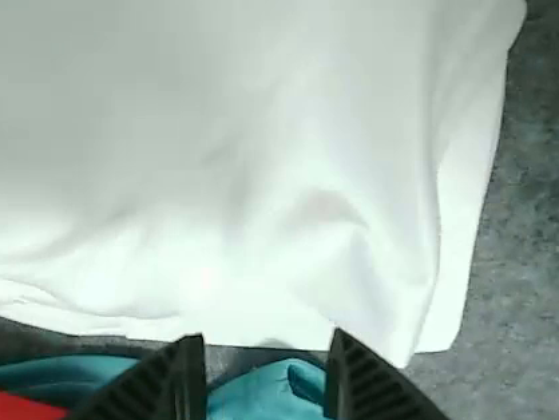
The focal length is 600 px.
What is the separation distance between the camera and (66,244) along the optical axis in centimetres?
16.1

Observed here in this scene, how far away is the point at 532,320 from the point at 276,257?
9.8 centimetres

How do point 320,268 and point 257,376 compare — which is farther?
point 257,376

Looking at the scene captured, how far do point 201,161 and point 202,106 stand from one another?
1.5 cm

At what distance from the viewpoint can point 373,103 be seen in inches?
6.64

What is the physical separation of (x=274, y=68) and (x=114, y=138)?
0.157 feet

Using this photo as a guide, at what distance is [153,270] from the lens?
0.166 m

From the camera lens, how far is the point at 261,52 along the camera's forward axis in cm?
16.6

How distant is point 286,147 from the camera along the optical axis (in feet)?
0.560

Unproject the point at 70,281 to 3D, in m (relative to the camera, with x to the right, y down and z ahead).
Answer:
(-0.058, 0.020, 0.162)

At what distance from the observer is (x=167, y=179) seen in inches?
6.59

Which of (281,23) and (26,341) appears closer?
(281,23)

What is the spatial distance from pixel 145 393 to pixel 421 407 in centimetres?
4.9

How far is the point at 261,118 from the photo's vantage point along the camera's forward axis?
0.559 ft

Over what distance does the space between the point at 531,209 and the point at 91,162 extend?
0.442 ft

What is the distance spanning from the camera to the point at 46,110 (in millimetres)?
162

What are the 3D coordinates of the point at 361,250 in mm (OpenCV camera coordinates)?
(23, 12, 173)

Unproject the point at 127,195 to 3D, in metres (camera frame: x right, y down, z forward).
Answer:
(-0.042, -0.004, 0.165)

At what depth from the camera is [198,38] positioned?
0.536 ft

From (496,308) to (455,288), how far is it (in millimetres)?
19

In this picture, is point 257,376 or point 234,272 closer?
point 234,272
